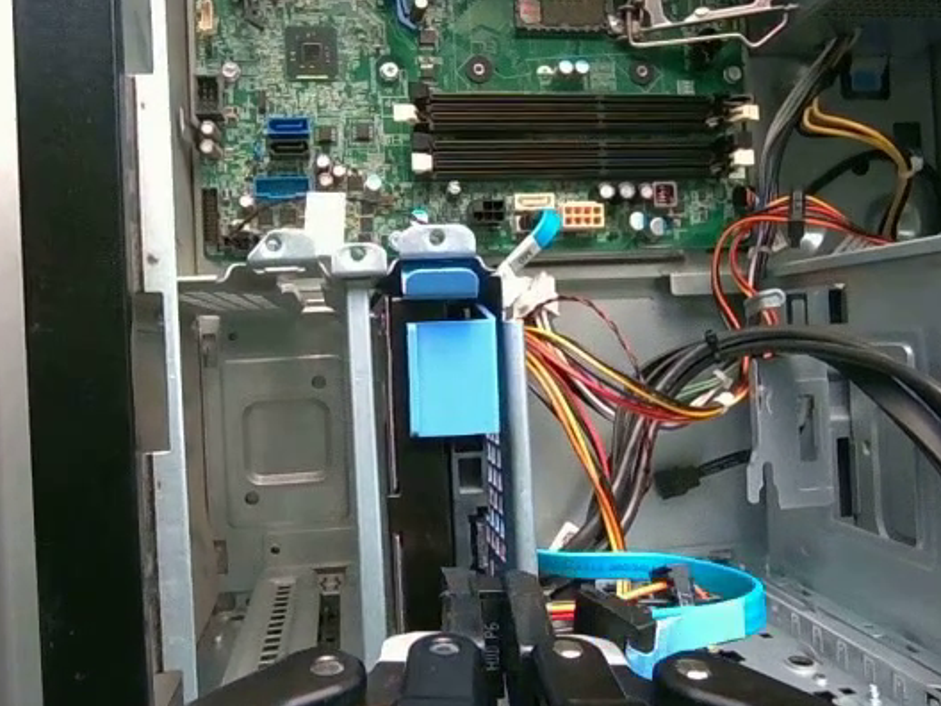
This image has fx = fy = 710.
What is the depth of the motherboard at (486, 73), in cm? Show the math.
Physical size ~ 24.0 cm
Endpoints: (194, 76), (743, 71)
Size in pixels = sqrt((743 - 194)**2 + (76 - 71)**2) = 549 px
Depth = focal length * physical size / size in pixels = 710 * 24.0 / 549 = 31.0 cm
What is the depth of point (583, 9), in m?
0.310
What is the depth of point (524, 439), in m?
0.170
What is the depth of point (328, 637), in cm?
23.1
